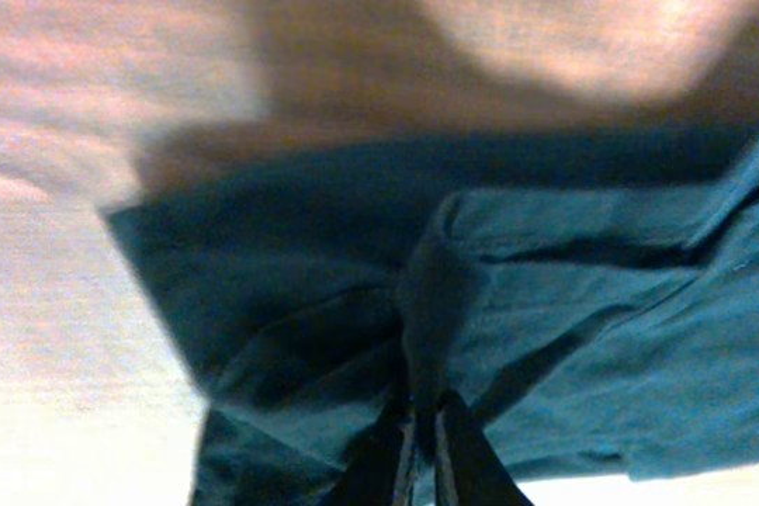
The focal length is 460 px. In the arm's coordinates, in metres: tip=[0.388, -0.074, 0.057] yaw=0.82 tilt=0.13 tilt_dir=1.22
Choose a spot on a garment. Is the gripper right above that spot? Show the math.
Garment: pixel (603, 279)
Spot straight below the gripper: (395, 287)
Gap right in the picture ≈ 0.068 m
Gap up in the picture ≈ 0.003 m
Picture right, in the arm's axes = (cos(yaw), sin(yaw)) = (cos(0.82), sin(0.82)) = (0.682, 0.731)
Picture up, in the arm's axes = (-sin(yaw), cos(yaw)) = (-0.731, 0.682)
Move = gap right × picture right + gap up × picture up = 0.068 × (0.682, 0.731) + 0.003 × (-0.731, 0.682) = (0.044, 0.052) m
Target = tip + move = (0.388, -0.074) + (0.044, 0.052) = (0.432, -0.022) m
Length of the move = √(0.044² + 0.052²) = 0.068 m
Lined up (within 0.02 m)? 0.068 ≥ 0.02, so no
